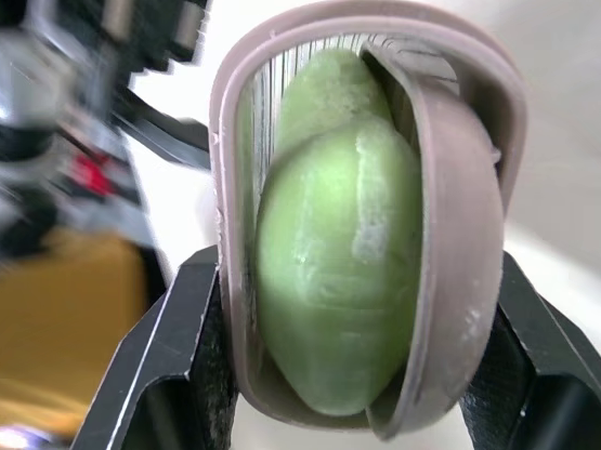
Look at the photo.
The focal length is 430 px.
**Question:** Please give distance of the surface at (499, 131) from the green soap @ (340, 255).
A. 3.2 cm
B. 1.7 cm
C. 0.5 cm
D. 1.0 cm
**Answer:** A.

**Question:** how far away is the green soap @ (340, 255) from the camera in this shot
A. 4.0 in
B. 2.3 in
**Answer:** B.

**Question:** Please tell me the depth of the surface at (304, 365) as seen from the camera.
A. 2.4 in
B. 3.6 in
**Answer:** A.

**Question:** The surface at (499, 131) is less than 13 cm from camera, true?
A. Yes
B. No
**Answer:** A.

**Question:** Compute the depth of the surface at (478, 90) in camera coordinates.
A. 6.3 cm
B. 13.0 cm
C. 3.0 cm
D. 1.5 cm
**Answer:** A.

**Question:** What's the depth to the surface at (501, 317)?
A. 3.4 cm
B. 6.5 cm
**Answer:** B.

